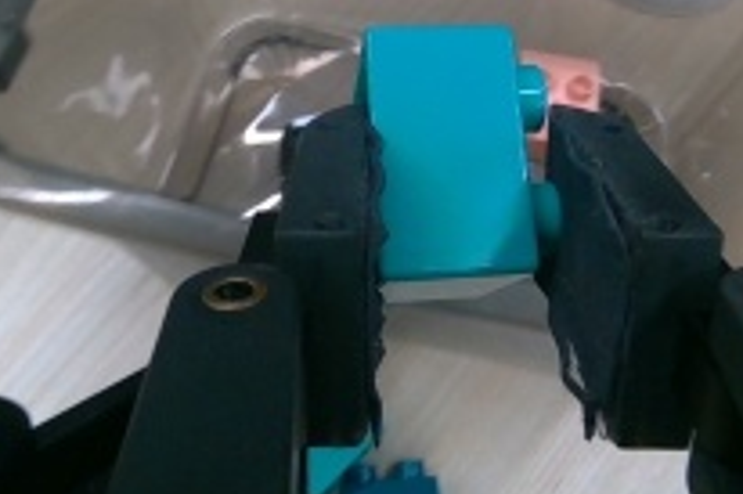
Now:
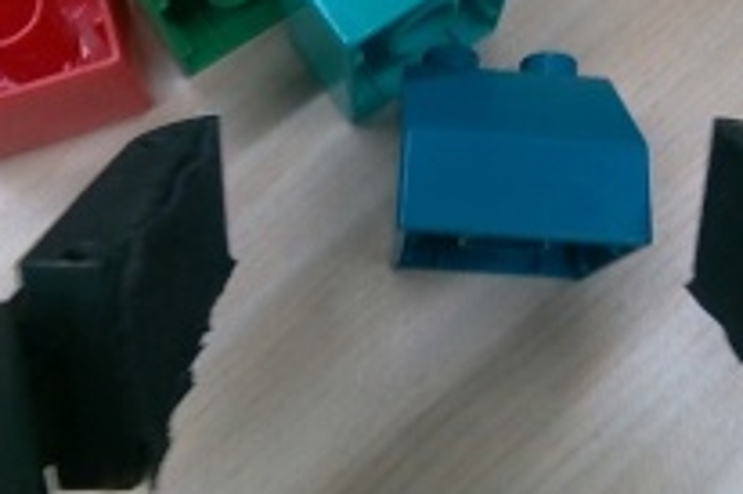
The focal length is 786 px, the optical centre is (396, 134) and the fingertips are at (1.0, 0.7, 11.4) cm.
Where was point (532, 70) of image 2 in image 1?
[398, 475]
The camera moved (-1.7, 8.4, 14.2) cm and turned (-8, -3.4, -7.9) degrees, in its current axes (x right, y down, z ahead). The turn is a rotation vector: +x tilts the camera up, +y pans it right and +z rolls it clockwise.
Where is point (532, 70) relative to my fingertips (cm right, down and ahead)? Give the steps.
Match in image 1: (398, 475)
Lens distortion: small
With the camera's turn undone = (398, 475) rotated by (8, 3.4, 7.9) degrees = (406, 352)
Disparity in y = 352 - 70 = 282 px
Pixels from centre = 352 - 134 = 218 px
Depth = (focal length · move down - pixels from centre · move ahead) / disparity = (786 · 8.4 - 218 · 14.2) / 282 = (6602.4 - 3095.6) / 282 = 3506.8 / 282 = 12.4 cm
Right of the camera = (x - centre x) · depth / focal length = (532 - 396) · 12.4 / 786 = 2.1 cm
Down from the camera = (y - centre y) · depth / focal length = (70 - 134) · 12.4 / 786 = -1.0 cm
Offset = (right, down, depth) - fingertips = (2.1, -1.0, 12.4) - (1.0, 0.7, 11.4) = (1.1, -1.7, 1.0) cm
Is that point where the fingertips would close? no
